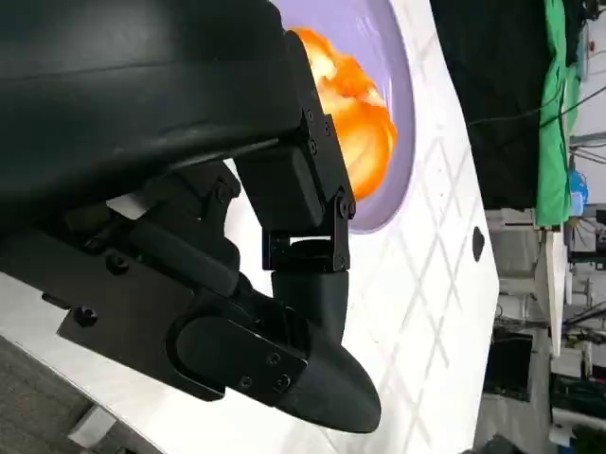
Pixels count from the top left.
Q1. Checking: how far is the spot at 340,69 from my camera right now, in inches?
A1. 9.6 in

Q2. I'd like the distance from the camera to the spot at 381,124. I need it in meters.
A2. 0.267 m

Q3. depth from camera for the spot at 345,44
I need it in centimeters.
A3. 28.7 cm

